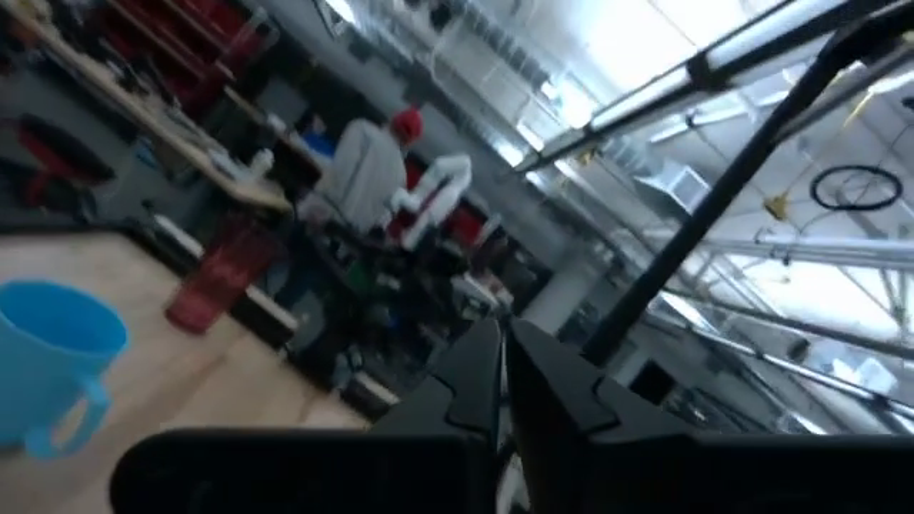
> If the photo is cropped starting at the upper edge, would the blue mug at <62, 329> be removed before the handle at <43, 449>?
yes
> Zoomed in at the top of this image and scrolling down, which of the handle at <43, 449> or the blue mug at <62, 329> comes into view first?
the blue mug
